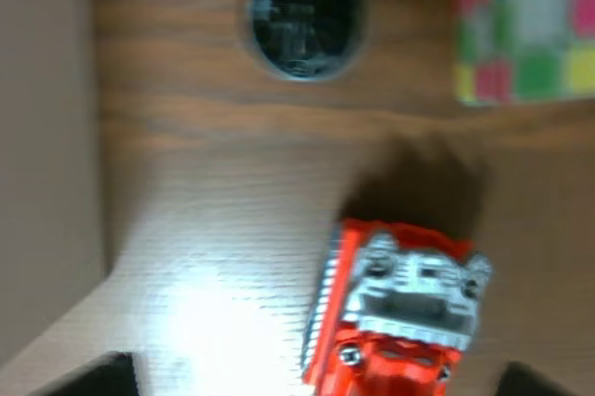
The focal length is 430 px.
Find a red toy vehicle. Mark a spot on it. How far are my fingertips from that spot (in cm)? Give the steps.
Where the fingertips would meet: pixel (312, 391), depth ≈ 9.5 cm
Red toy vehicle: pixel (392, 323), depth ≈ 17.4 cm
Forward = object depth − fingertip depth = 17.4 − 9.5 = 7.9 cm
Right of the fingertips ≈ 3.2 cm
Down from the fingertips ≈ 0.2 cm
Distance = √(forward² + right² + down²) = √(7.9² + 3.2² + 0.2²) = 8.5 cm
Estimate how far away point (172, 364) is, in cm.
25.0
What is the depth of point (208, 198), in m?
0.223
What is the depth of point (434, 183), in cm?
22.2
